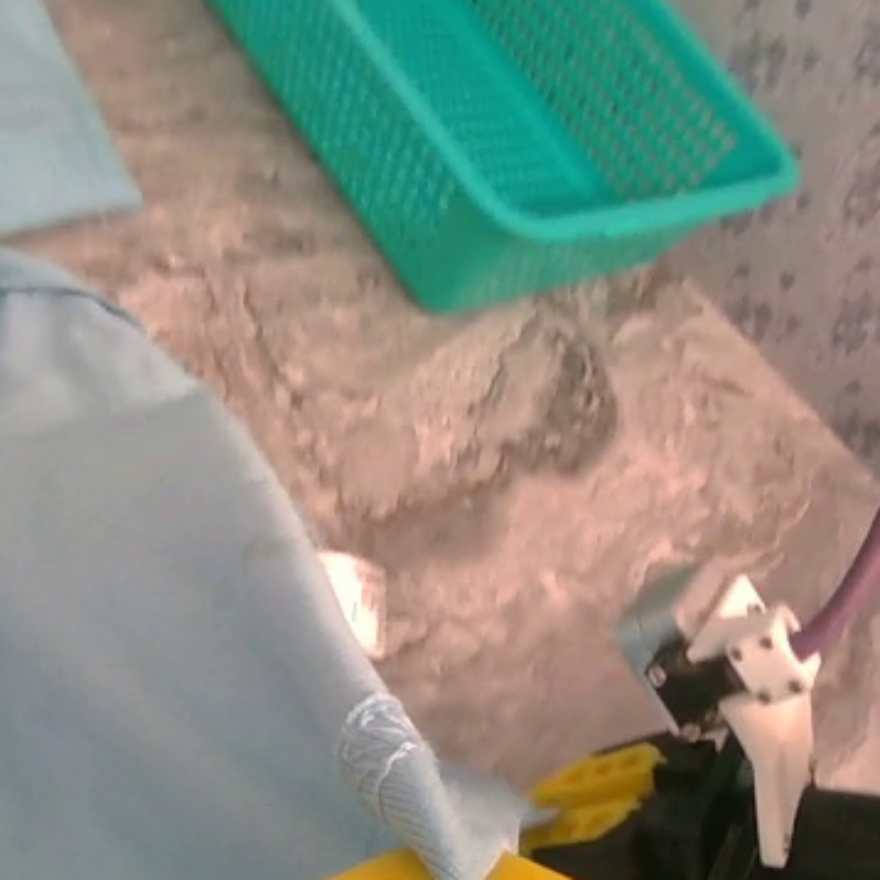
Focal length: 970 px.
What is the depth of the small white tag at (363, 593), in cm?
42.1
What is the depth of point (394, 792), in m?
0.08
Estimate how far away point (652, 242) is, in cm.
56.3
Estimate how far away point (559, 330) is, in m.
0.57
